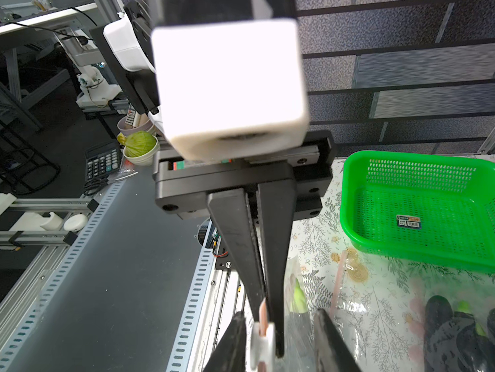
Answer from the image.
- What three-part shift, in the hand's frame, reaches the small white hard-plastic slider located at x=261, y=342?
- Left 7 millimetres, then down 5 millimetres, then back 5 millimetres
